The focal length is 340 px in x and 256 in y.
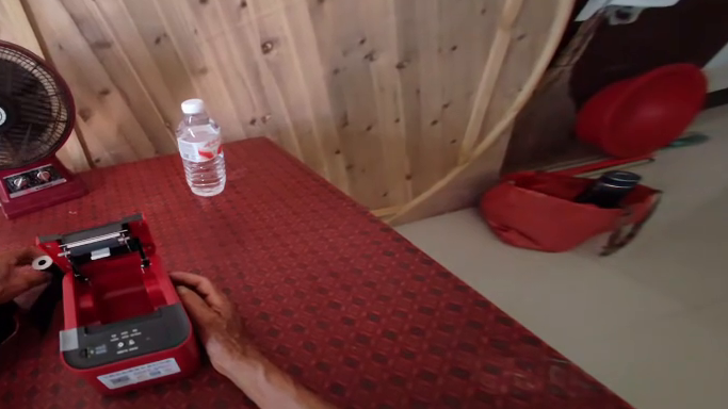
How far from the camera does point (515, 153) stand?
7.257 feet

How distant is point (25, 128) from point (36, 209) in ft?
0.704

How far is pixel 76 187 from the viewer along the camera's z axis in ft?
1.776

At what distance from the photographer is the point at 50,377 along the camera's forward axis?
27.0 cm

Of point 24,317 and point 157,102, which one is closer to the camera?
point 24,317

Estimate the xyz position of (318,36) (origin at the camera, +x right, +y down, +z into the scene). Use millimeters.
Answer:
(-84, -553, 940)

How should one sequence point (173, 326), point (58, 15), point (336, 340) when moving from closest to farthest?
point (173, 326) < point (336, 340) < point (58, 15)

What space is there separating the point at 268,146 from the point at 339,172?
526mm

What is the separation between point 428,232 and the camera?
73.27 inches

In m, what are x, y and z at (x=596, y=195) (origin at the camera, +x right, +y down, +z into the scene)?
(0.670, -0.052, 1.826)

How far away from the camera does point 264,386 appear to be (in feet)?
1.032

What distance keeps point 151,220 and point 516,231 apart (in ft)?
4.643

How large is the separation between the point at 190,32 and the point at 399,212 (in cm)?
114.0

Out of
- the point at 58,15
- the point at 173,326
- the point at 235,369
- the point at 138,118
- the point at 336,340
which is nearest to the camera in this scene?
the point at 173,326

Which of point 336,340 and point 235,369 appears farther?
point 336,340

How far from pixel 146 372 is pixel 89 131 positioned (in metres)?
0.745

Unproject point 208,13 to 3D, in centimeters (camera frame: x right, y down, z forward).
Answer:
(-28.2, -56.6, 71.5)

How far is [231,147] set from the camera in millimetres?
765

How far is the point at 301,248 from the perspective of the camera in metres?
0.531

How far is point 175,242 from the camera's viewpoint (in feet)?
1.576

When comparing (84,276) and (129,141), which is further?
(129,141)

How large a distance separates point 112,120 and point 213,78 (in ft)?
0.946

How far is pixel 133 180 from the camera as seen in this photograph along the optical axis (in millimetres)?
603
